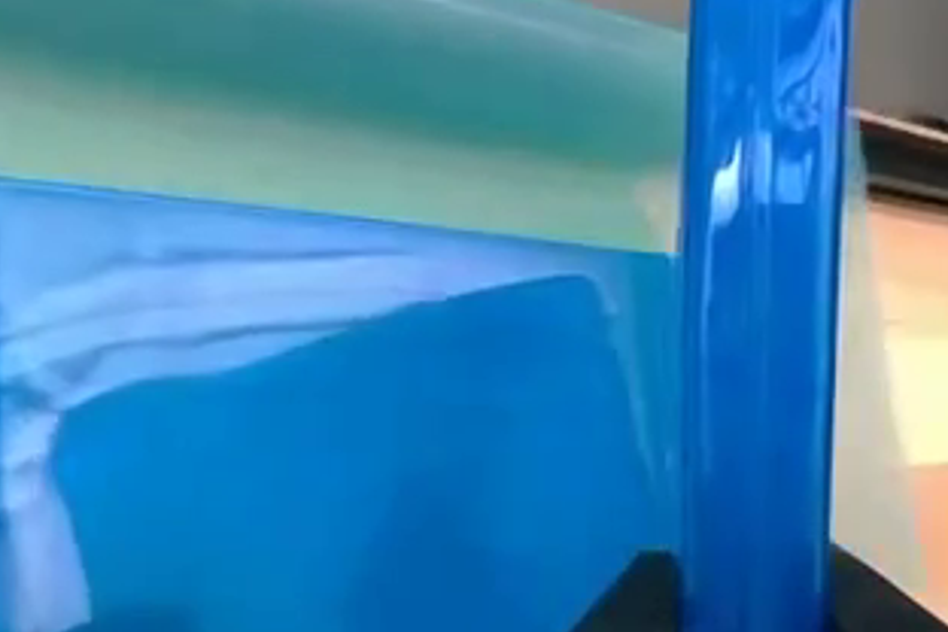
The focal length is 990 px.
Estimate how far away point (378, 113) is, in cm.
24.5
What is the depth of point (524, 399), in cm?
25.5
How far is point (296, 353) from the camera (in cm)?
22.1
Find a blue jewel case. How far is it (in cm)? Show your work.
Position in the image: (761, 320)
Endpoints: (683, 406), (832, 412)
Size in the image = √((832 - 683)² + (412 - 406)²) = 149 px
Actual size ≈ 1.3 cm
Depth = focal length · actual size / size in the image = 990 · 1.3 / 149 = 8.6 cm
